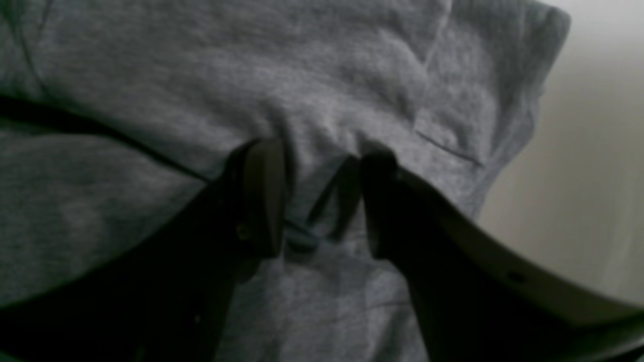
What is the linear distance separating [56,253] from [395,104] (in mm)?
137

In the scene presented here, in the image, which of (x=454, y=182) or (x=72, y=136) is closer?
(x=72, y=136)

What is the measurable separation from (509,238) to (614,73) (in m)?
0.144

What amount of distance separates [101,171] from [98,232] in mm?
20

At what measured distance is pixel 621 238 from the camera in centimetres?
22.0

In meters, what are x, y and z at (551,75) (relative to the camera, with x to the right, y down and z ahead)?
(0.147, -0.068, 0.175)

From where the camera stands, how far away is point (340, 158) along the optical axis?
0.115 meters

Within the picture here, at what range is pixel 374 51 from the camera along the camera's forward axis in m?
0.119

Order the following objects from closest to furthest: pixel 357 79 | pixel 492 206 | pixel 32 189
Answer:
pixel 32 189 → pixel 357 79 → pixel 492 206

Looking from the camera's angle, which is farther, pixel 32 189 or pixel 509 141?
pixel 509 141

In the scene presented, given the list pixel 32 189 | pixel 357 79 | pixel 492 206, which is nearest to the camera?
pixel 32 189

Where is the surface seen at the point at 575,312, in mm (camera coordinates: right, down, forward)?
(41, 21, 44)

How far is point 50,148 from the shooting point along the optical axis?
0.087 m

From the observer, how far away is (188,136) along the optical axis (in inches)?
3.89

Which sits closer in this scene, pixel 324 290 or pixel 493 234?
pixel 324 290

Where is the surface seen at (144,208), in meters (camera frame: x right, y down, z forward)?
(-0.063, 0.010, 0.096)

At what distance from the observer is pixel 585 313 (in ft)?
0.142

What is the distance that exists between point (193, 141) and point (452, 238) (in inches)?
3.51

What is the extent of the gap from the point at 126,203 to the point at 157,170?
15mm

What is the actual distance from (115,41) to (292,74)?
61 mm

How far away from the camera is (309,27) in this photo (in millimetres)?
114

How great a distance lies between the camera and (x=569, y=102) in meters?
0.181

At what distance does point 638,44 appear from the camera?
7.90 inches
